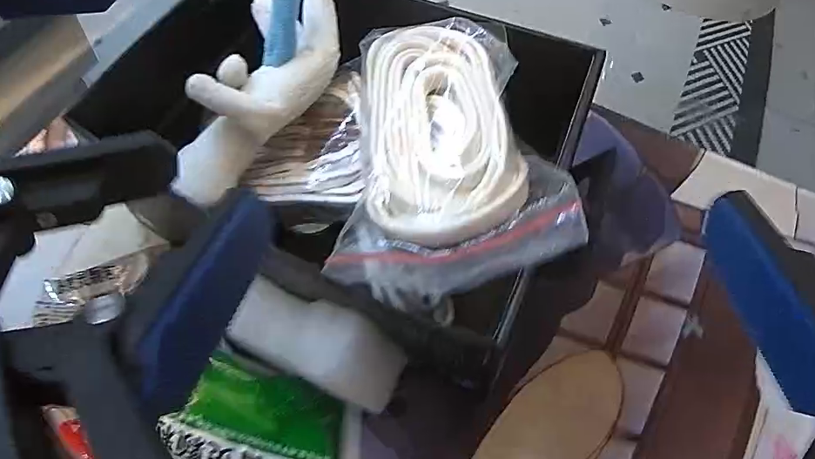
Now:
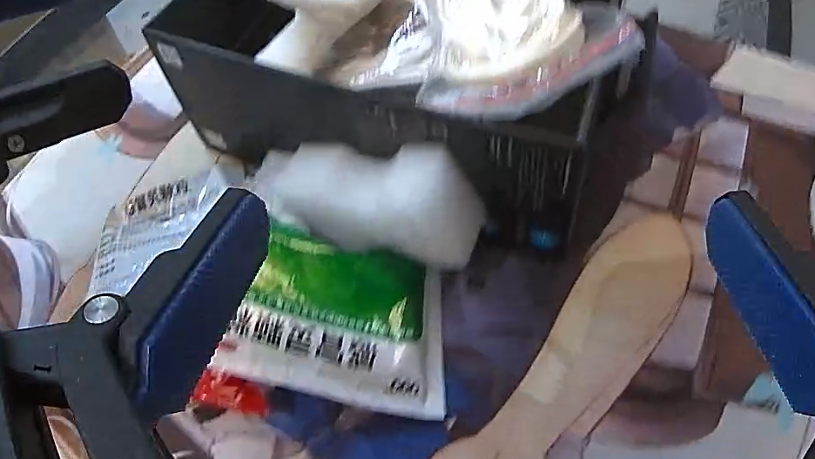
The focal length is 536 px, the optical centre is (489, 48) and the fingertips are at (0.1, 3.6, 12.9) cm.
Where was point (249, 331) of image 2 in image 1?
[171, 446]
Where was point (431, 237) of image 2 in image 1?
[348, 384]
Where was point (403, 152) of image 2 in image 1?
[323, 300]
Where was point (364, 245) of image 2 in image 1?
[285, 372]
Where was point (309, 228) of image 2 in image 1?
[231, 347]
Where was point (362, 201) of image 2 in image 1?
[283, 333]
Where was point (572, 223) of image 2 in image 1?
[495, 376]
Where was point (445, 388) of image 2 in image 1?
out of view
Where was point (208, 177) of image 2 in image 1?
[137, 261]
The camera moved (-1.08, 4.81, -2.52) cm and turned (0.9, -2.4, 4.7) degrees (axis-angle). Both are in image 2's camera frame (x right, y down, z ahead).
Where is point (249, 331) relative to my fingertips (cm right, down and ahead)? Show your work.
In image 1: (171, 446)
Lens distortion: too large to triangulate
Depth by eye ≈ 14.0 cm
Right of the camera ≈ -7.6 cm
Down from the camera ≈ 9.0 cm
Offset = (right, down, depth) - fingertips = (-7.6, 9.0, 14.0) - (0.1, 3.6, 12.9) = (-7.7, 5.4, 1.1) cm
Between the fingers? no
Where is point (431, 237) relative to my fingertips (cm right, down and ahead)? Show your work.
In image 1: (348, 384)
Lens distortion: too large to triangulate
Depth by eye ≈ 16.0 cm
Right of the camera ≈ -1.8 cm
Down from the camera ≈ 5.9 cm
Offset = (right, down, depth) - fingertips = (-1.8, 5.9, 16.0) - (0.1, 3.6, 12.9) = (-1.9, 2.3, 3.1) cm
Between the fingers? no
